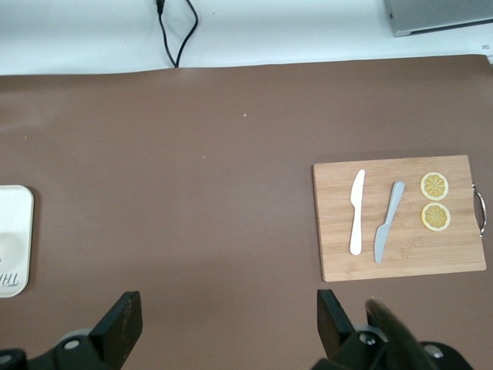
The wooden cutting board width? Roughly is fine.
Answer:
Approximately 325 mm.
